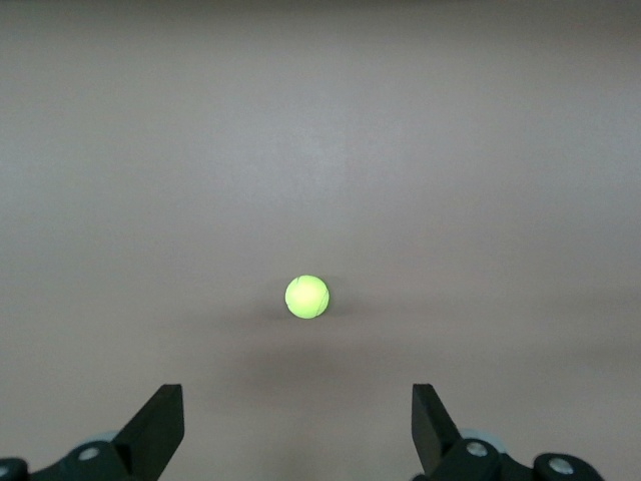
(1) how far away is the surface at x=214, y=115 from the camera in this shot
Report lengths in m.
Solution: It's roughly 0.558 m from the lens.
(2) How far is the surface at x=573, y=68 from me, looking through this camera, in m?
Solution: Depth: 0.552 m.
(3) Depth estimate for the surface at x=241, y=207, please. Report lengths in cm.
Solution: Looks like 57.3 cm.
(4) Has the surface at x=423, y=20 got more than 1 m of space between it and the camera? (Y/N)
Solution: N
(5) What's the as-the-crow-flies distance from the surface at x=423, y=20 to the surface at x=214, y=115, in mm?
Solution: The distance is about 324 mm.
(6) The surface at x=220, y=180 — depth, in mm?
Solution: Estimated at 569 mm.
